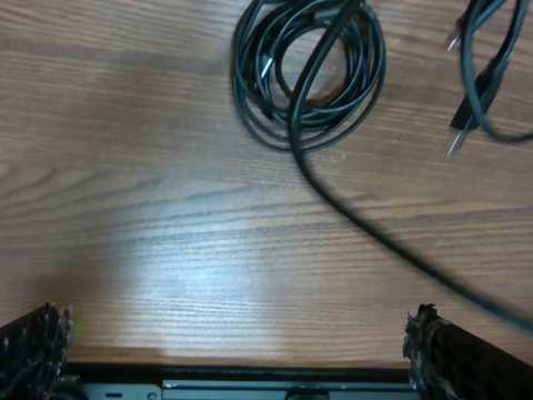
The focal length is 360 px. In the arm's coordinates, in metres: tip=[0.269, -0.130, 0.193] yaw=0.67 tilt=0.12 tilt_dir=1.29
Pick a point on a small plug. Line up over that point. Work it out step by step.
Small plug: pixel (488, 82)
Spot straight below the gripper: (215, 145)
Error right in the picture ~ 0.212 m
Error up in the picture ~ 0.049 m
Picture right, in the arm's axes = (cos(yaw), sin(yaw)) = (cos(0.67), sin(0.67)) = (0.784, 0.621)
Picture up, in the arm's axes = (-sin(yaw), cos(yaw)) = (-0.621, 0.784)
Move = error right * picture right + error up * picture up = 0.212 * (0.784, 0.621) + 0.049 * (-0.621, 0.784) = (0.136, 0.170) m
New position = tip + move = (0.269, -0.130) + (0.136, 0.170) = (0.405, 0.040) m
Distance to move = sqrt(0.136**2 + 0.170**2) = 0.218 m
Lined up before moving (within 0.02 m)? 0.218 >= 0.02, so no
